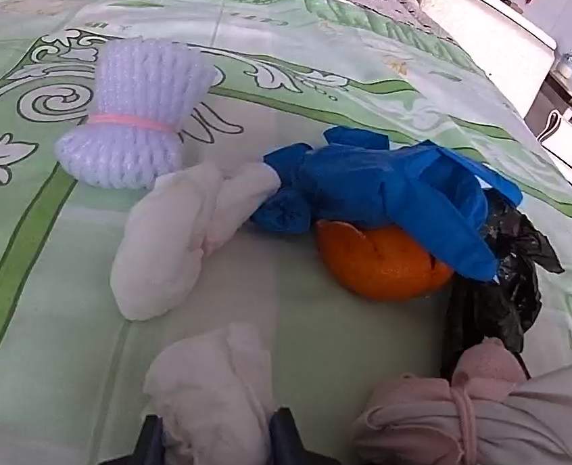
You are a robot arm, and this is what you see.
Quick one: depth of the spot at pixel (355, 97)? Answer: 337 mm
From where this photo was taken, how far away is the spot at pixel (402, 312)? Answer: 186 mm
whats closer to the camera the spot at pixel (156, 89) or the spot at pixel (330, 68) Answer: the spot at pixel (156, 89)
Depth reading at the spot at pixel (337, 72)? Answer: 365 mm
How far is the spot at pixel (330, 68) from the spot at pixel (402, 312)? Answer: 262 mm
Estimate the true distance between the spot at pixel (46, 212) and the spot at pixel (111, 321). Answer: 67 mm
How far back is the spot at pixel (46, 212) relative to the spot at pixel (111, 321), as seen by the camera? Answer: 26 mm
